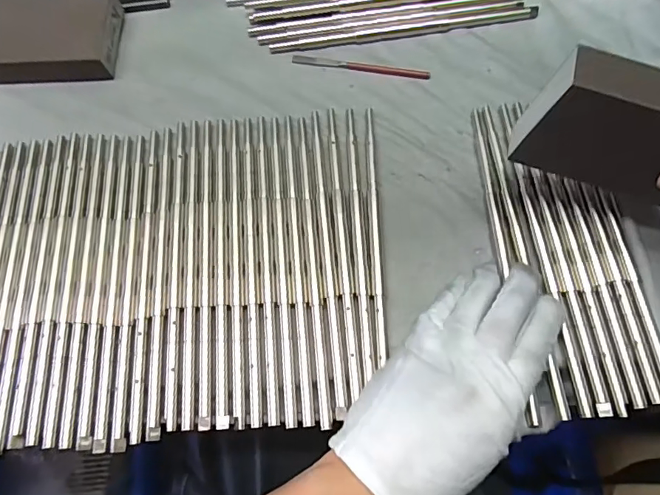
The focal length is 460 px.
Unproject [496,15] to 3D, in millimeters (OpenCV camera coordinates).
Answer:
(131, -183, 365)

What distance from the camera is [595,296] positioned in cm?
28.5

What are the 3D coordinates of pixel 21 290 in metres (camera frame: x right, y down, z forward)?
(-0.201, 0.028, 0.300)

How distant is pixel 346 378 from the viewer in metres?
0.274

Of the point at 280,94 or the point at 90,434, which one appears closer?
the point at 90,434

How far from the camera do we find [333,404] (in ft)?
0.882

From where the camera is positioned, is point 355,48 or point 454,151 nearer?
point 454,151

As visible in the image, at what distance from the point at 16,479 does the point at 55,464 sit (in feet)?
0.207

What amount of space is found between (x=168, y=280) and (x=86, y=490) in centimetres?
78.0

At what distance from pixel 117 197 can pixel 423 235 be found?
21.4cm

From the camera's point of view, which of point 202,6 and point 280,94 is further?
point 202,6

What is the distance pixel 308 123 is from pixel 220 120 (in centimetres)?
6.6

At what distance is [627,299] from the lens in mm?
283

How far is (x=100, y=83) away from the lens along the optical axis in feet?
1.214

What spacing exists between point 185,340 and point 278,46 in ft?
0.785

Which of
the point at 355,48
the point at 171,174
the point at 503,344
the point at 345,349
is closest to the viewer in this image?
the point at 503,344

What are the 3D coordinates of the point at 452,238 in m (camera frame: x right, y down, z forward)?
(0.082, -0.006, 0.309)

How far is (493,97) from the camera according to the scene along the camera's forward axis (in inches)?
13.49

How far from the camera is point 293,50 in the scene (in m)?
0.368

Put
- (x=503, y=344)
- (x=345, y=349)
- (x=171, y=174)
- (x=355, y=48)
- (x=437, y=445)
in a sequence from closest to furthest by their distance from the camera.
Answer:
(x=437, y=445), (x=503, y=344), (x=345, y=349), (x=171, y=174), (x=355, y=48)

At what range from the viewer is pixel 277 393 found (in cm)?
27.2

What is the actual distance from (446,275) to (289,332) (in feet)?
0.350

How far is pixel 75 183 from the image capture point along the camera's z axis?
32.9 centimetres
